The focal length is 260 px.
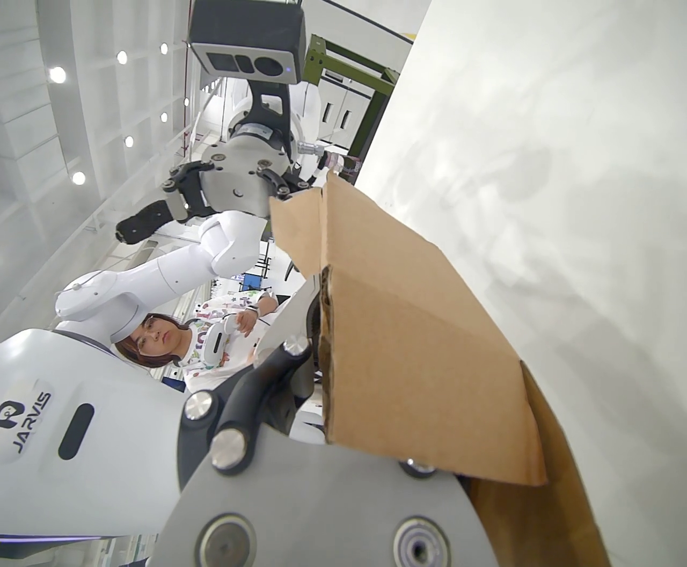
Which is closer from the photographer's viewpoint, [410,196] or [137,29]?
[410,196]

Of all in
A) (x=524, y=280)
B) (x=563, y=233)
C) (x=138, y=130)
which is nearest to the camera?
(x=563, y=233)

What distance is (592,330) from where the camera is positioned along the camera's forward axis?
0.479 feet

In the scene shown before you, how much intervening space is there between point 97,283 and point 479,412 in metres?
0.623

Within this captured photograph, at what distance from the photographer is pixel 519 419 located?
0.070 meters

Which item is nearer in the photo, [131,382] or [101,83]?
[131,382]

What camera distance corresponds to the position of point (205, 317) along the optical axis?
1008 mm

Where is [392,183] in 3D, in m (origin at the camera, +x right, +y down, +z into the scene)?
(0.091, -0.144, 0.442)

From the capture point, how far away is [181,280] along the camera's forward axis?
510 millimetres

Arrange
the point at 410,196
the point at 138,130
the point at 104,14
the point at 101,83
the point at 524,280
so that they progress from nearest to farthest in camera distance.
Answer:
1. the point at 524,280
2. the point at 410,196
3. the point at 104,14
4. the point at 101,83
5. the point at 138,130

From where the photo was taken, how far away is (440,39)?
36.3cm

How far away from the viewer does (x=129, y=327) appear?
1.631ft

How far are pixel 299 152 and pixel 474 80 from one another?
0.223 metres

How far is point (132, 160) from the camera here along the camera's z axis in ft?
14.596

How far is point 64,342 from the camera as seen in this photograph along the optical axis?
0.355 meters

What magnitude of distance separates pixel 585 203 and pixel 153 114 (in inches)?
249.05

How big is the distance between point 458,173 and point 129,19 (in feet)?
18.291

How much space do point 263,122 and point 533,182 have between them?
0.795 ft

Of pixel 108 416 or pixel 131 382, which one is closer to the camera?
pixel 108 416

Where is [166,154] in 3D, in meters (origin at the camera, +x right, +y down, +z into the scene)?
(-3.618, -2.337, 5.173)

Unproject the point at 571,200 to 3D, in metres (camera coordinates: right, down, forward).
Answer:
(0.165, -0.047, 0.171)

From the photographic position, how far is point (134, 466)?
32.6 cm

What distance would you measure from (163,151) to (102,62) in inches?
77.40
